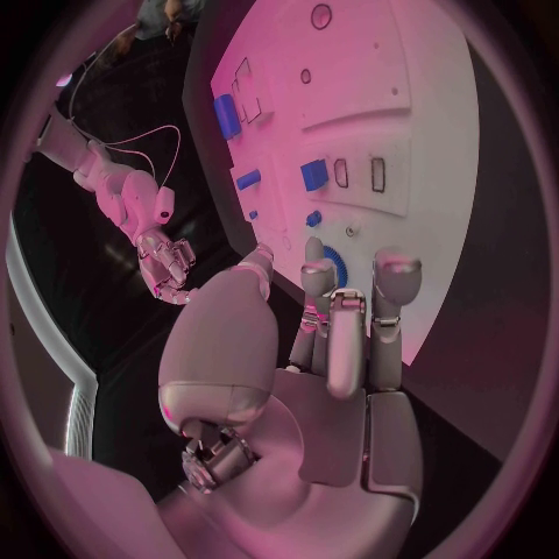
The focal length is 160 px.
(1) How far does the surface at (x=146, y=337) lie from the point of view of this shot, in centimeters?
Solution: Close to 101.9 centimeters.
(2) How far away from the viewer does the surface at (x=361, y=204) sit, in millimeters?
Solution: Close to 124 millimeters.
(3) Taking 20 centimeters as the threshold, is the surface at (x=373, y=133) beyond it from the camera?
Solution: No
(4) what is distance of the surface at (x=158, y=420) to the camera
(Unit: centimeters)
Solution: I'd estimate 55.2 centimeters.
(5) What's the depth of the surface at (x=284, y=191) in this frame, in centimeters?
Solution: It's 19.8 centimeters away.
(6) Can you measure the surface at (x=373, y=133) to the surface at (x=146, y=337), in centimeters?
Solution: They're about 158.8 centimeters apart.
